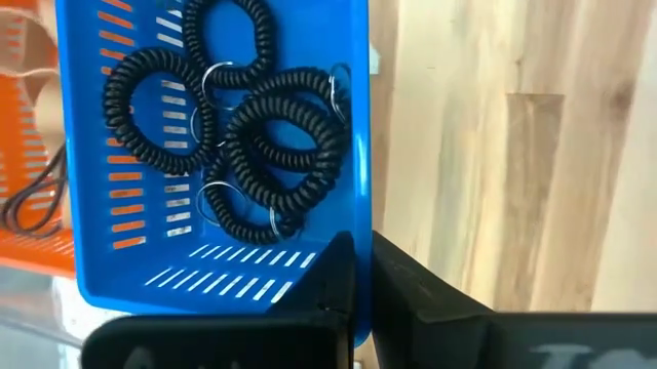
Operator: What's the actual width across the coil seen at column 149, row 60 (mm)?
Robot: About 39 millimetres
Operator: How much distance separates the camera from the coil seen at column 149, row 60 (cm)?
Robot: About 14.2 centimetres
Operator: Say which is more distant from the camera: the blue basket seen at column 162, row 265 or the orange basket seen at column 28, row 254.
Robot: The orange basket
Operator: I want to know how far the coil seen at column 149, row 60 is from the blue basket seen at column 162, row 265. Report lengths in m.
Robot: About 0.089 metres
